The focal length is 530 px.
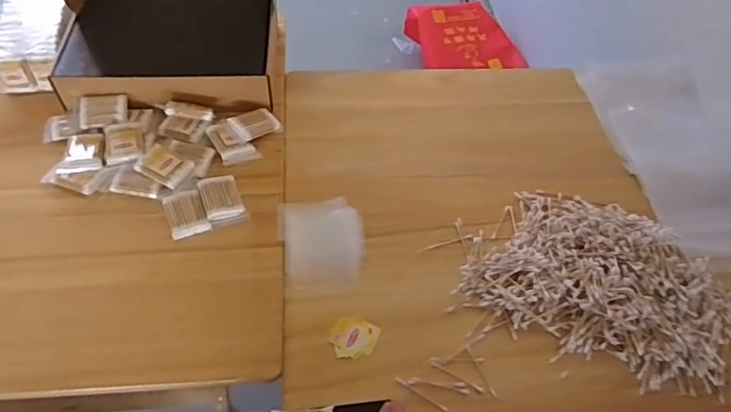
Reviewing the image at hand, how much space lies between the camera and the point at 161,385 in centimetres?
66.0

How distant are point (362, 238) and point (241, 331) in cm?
22.0

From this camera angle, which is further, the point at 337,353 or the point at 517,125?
the point at 517,125

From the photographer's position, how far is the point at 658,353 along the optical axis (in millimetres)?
694

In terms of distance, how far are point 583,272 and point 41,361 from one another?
2.413ft

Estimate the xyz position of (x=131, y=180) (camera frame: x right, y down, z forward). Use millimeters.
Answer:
(-356, -39, 793)

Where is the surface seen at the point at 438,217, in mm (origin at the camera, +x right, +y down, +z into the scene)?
(118, 18, 867)

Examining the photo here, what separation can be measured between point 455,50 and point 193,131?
3.337 ft

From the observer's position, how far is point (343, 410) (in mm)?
638

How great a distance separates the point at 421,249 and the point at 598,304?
0.811 ft

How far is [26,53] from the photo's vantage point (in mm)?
863

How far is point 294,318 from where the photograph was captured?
703 millimetres

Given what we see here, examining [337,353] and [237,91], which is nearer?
[337,353]

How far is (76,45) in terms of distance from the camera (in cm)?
86.4

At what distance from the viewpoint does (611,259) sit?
76.0 centimetres

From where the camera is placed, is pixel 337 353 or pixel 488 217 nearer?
pixel 337 353

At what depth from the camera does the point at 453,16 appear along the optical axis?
5.527 feet

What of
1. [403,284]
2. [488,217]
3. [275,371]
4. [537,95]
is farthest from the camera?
[537,95]

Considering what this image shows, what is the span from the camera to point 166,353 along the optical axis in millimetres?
682

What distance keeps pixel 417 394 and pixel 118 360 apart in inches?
15.26

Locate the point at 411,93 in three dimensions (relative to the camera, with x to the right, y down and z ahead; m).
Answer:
(0.090, -0.221, 1.030)

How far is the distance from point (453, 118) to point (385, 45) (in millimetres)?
863

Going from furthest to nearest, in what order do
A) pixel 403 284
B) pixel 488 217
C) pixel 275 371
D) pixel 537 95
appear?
pixel 537 95, pixel 488 217, pixel 403 284, pixel 275 371
